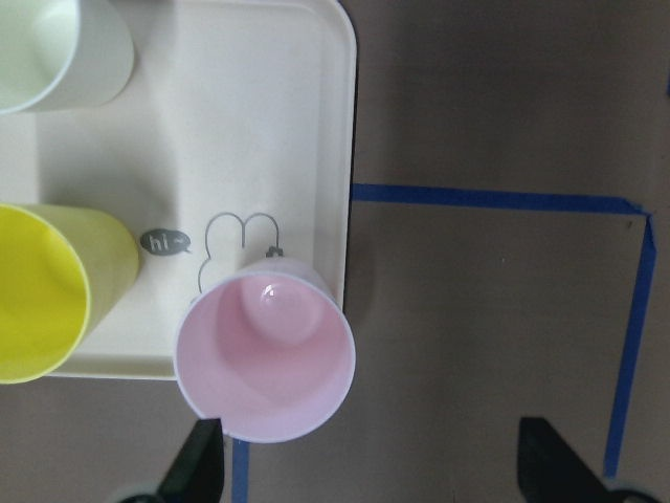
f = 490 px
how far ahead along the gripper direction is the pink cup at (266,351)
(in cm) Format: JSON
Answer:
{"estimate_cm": 12.0}
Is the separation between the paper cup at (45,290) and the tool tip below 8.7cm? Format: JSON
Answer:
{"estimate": false}
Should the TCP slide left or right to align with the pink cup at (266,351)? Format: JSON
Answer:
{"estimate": "left"}
